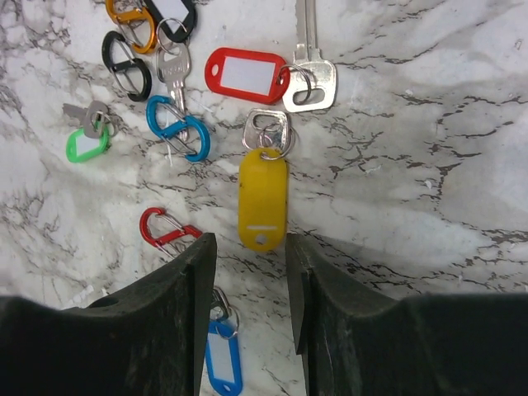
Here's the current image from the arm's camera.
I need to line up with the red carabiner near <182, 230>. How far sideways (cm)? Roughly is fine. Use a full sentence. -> Lining my fingers up with the red carabiner near <182, 230> takes a sideways move of 4 cm left.
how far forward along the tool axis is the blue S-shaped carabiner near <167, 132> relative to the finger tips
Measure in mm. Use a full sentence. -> The fingertips would come level with the blue S-shaped carabiner near <167, 132> after a forward move of 62 mm.
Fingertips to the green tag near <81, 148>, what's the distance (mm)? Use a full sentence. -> From the end effector fingertips to the green tag near <81, 148> it is 154 mm.
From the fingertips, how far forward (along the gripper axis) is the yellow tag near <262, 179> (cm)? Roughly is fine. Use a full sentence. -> Projected onto the approach axis, the distance from the fingertips to the yellow tag near <262, 179> comes to 2 cm.
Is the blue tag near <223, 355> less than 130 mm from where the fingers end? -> Yes.
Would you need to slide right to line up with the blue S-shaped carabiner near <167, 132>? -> No.
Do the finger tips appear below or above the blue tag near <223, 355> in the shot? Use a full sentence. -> In the shot, the finger tips are above the blue tag near <223, 355>.
